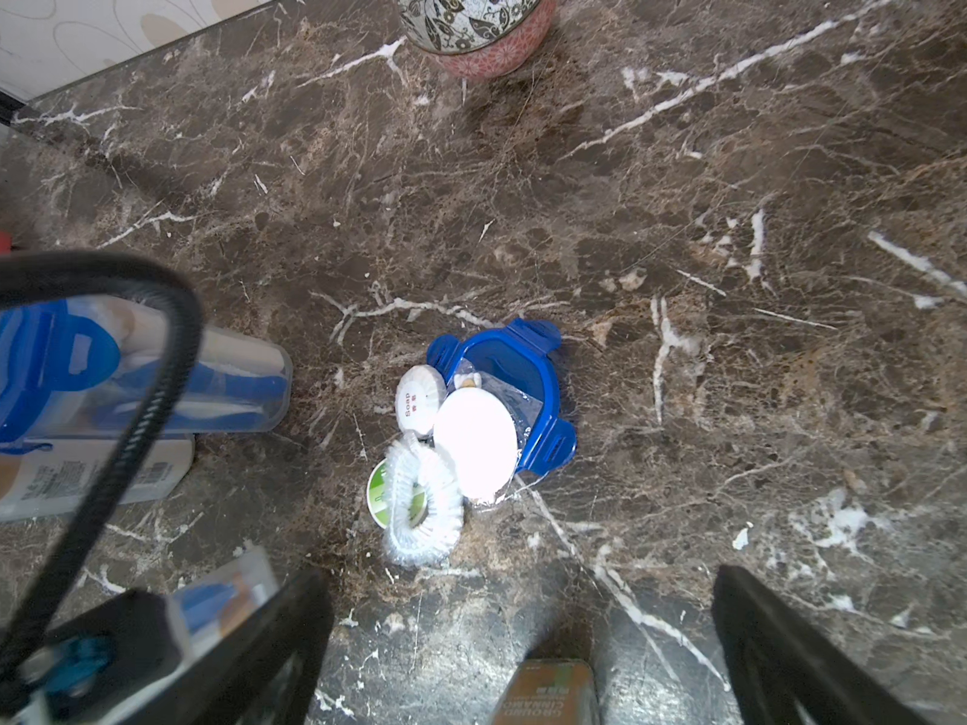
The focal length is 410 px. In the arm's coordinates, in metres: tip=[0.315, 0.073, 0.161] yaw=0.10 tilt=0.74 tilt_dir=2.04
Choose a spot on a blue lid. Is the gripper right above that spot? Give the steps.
Blue lid: at (61, 358)
Where the gripper would land: (603, 510)
Gap right in the image ≈ -0.225 m
Gap up in the image ≈ 0.068 m
Image right, in the arm's axes = (cos(yaw), sin(yaw)) = (cos(0.10), sin(0.10)) = (0.995, 0.100)
Image up, in the arm's axes = (-sin(yaw), cos(yaw)) = (-0.100, 0.995)
Move = gap right * image right + gap up * image up = -0.225 * (0.995, 0.100) + 0.068 * (-0.100, 0.995) = (-0.231, 0.045) m
Goal = tip + move = (0.315, 0.073) + (-0.231, 0.045) = (0.084, 0.118) m
Distance to move = sqrt((-0.231)^2 + 0.045^2) = 0.235 m
Lined up (within 0.02 m)? 0.235 >= 0.02, so no
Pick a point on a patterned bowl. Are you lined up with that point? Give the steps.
Patterned bowl: at (496, 41)
Where the gripper would land: (603, 510)
Gap right in the image ≈ -0.048 m
Gap up in the image ≈ 0.260 m
Image right, in the arm's axes = (cos(yaw), sin(yaw)) = (cos(0.10), sin(0.10)) = (0.995, 0.100)
Image up, in the arm's axes = (-sin(yaw), cos(yaw)) = (-0.100, 0.995)
Move = gap right * image right + gap up * image up = -0.048 * (0.995, 0.100) + 0.260 * (-0.100, 0.995) = (-0.074, 0.254) m
Goal = tip + move = (0.315, 0.073) + (-0.074, 0.254) = (0.241, 0.327) m
Distance to move = sqrt((-0.074)^2 + 0.254^2) = 0.265 m
Lined up (within 0.02 m)? 0.265 >= 0.02, so no
